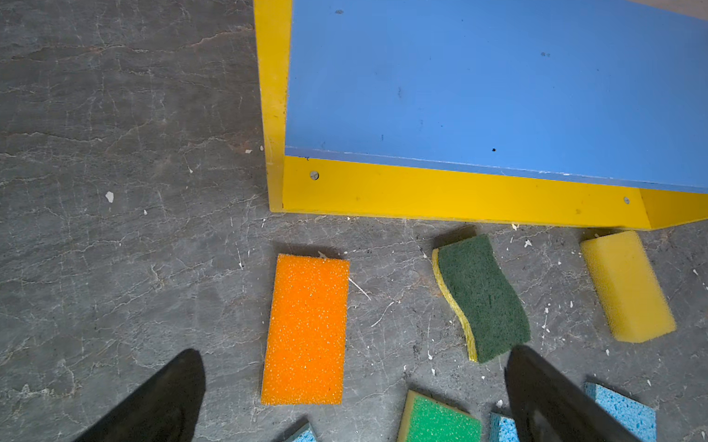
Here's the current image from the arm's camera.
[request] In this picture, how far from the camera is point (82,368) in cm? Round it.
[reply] approx. 26 cm
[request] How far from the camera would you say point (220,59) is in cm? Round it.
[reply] approx. 35 cm
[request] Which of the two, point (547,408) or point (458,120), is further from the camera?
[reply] point (458,120)
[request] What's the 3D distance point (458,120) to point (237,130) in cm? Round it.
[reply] approx. 23 cm
